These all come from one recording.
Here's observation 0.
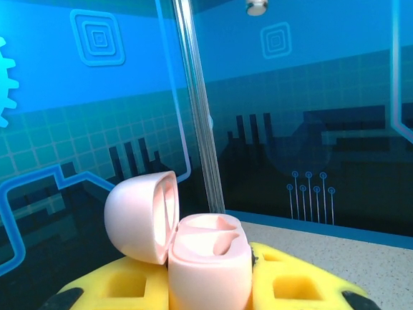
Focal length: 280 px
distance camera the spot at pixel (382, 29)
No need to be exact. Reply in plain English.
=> Roughly 55 cm.
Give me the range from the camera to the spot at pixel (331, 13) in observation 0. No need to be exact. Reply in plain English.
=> Around 59 cm.
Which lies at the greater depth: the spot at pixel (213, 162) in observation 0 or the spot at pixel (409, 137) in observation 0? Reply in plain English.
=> That's the spot at pixel (213, 162) in observation 0.
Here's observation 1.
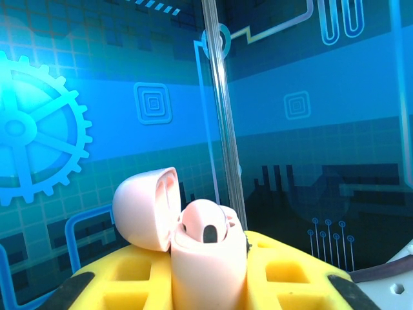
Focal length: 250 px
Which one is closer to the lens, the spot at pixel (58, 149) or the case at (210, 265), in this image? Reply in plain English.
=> The case at (210, 265) is nearer the lens.
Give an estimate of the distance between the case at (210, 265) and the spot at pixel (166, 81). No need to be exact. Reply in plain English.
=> Just about 74 cm.
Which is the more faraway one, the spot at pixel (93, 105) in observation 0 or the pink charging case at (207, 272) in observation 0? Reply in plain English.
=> Looks like the spot at pixel (93, 105) in observation 0.
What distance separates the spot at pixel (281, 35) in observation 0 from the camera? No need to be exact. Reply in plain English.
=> Looks like 67 cm.
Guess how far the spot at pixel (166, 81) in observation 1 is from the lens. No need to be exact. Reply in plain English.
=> The spot at pixel (166, 81) in observation 1 sits about 75 cm away.
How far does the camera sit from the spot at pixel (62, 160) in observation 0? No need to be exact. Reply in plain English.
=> Roughly 56 cm.
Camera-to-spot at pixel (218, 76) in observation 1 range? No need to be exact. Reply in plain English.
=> 87 cm.
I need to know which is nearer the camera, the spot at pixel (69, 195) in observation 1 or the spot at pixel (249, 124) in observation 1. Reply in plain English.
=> The spot at pixel (69, 195) in observation 1 is nearer the lens.
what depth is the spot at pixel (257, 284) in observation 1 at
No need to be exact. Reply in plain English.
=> Its depth is about 6 cm.
